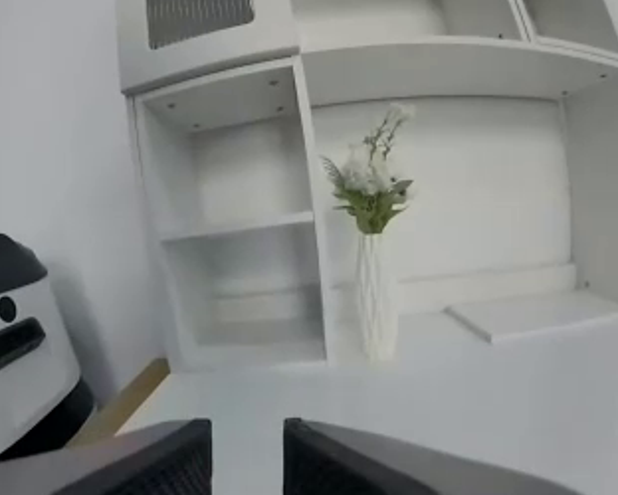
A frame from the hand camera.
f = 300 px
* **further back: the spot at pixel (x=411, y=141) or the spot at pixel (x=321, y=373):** the spot at pixel (x=411, y=141)
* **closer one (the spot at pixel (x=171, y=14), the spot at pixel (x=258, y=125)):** the spot at pixel (x=171, y=14)
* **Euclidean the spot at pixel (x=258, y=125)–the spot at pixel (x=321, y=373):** 54.6cm
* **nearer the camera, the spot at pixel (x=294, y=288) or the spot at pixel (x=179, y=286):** the spot at pixel (x=179, y=286)
